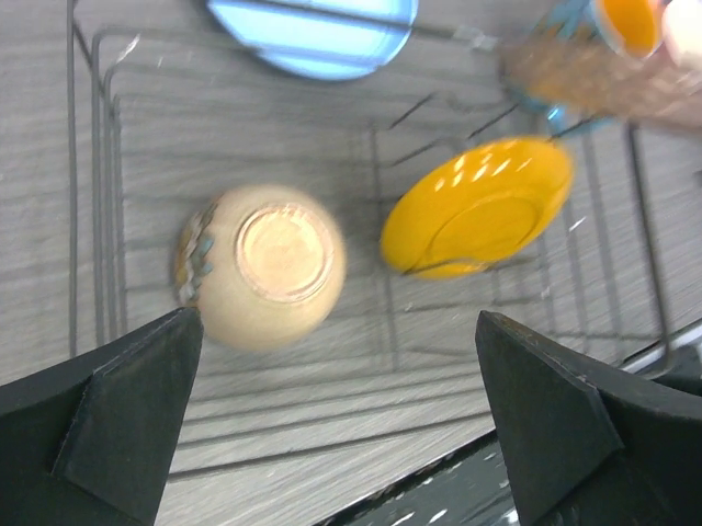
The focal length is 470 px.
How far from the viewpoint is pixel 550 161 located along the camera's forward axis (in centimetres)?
32.1

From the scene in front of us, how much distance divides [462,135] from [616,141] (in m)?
0.226

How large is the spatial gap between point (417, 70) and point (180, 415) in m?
0.402

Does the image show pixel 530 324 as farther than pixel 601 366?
Yes

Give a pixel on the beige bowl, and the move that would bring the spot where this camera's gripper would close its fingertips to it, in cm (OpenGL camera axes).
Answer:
(265, 264), offset (-4.4, 1.8, -12.4)

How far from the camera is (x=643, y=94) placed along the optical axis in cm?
14.8

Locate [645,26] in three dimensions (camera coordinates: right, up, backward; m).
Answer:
(0.268, 0.216, -0.431)

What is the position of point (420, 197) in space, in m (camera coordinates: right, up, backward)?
(0.045, 0.042, -0.305)

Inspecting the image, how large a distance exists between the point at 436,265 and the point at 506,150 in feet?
0.343

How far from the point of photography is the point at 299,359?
0.360 metres

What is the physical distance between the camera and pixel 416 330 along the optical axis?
40.6 centimetres

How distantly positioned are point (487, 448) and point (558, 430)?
0.358m

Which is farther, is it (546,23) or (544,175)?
(546,23)

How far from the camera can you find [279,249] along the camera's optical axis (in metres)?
0.278

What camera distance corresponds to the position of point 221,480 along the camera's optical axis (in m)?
0.325

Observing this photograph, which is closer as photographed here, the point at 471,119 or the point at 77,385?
the point at 77,385

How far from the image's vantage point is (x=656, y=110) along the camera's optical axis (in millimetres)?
150

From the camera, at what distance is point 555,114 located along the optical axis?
0.482 metres
